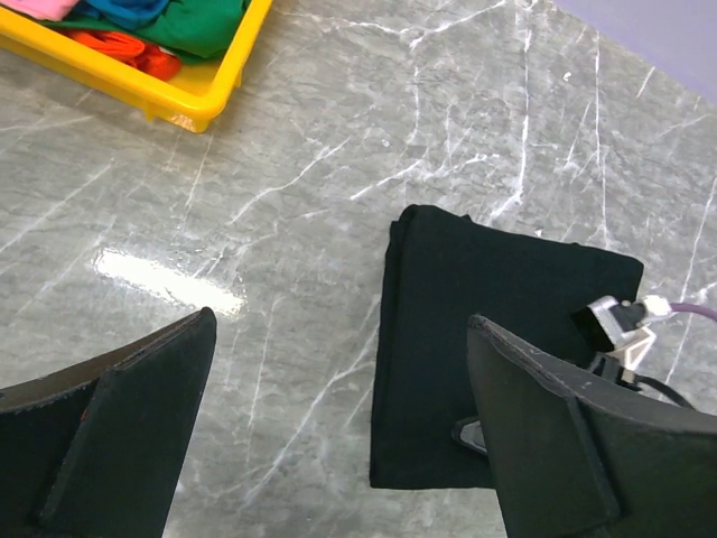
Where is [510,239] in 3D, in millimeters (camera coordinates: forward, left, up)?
(410, -144, 31)

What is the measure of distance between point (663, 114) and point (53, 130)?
0.644m

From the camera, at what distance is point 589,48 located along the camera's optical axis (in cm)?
51.4

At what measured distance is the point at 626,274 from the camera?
0.441 meters

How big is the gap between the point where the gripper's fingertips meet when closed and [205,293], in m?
0.203

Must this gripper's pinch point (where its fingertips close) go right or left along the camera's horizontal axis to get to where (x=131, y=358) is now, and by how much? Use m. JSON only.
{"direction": "left", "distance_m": 0.046}

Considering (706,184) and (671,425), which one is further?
(706,184)

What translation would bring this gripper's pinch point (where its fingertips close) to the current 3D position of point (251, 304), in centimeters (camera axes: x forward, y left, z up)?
(18.3, 7.4, -0.7)

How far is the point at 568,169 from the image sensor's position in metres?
0.466

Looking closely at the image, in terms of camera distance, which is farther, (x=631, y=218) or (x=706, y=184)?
(x=706, y=184)

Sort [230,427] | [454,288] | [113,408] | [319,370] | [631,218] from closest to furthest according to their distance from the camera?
1. [113,408]
2. [230,427]
3. [319,370]
4. [454,288]
5. [631,218]

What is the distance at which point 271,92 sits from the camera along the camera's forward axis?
1.217 feet

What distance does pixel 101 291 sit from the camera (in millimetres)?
300

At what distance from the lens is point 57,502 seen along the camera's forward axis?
73 millimetres

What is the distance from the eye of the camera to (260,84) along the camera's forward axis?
0.369 m

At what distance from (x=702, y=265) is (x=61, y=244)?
2.106ft

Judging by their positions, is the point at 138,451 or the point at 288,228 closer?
the point at 138,451

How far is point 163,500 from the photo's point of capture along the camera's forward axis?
11.2cm

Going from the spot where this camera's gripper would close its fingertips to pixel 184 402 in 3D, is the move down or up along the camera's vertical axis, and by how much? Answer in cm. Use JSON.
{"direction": "down", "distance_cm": 2.0}

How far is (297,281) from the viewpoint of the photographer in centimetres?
34.7

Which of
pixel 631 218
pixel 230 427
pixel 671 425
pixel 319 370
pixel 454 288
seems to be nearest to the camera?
pixel 671 425

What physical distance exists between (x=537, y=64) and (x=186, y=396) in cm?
50.8

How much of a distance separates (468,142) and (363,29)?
147mm

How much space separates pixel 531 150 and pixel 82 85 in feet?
1.337

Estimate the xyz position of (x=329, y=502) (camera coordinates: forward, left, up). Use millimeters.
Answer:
(323, 20, -171)

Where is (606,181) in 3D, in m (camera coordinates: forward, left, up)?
(0.480, -0.276, 0.100)

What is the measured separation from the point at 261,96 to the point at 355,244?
147mm
